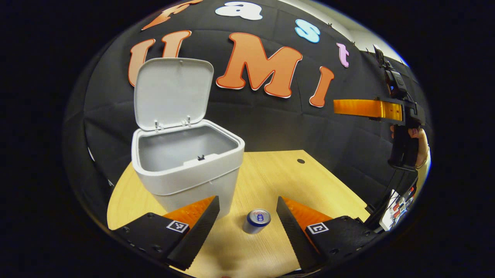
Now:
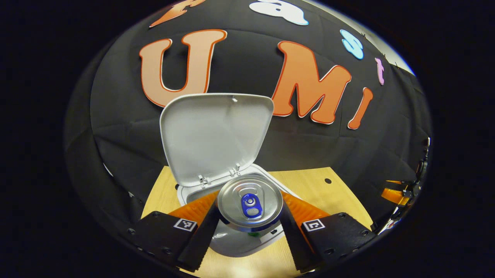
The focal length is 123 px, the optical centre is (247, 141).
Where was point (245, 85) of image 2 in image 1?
hidden
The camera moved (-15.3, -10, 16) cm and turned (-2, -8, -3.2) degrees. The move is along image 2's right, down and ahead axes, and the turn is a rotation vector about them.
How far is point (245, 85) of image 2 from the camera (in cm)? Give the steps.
Match in image 1: hidden, so can't triangulate
Estimated depth ≈ 33.0 cm
